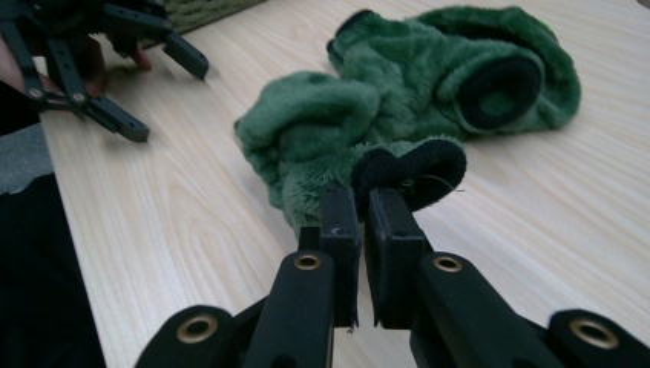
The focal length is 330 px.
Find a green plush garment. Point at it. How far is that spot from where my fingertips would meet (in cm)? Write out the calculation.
Where the fingertips would meet: at (350, 203), depth ≈ 11.2 cm
Green plush garment: at (459, 72), depth ≈ 19.5 cm
Forward = object depth − fingertip depth = 19.5 − 11.2 = 8.3 cm
Right of the fingertips ≈ 7.0 cm
Down from the fingertips ≈ -7.2 cm
Straight-line distance = √(forward² + right² + down²) = √(8.3² + 7.0² + (-7.2)²) = 13.0 cm
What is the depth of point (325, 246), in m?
0.073
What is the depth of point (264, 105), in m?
0.185
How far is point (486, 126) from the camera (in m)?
0.201
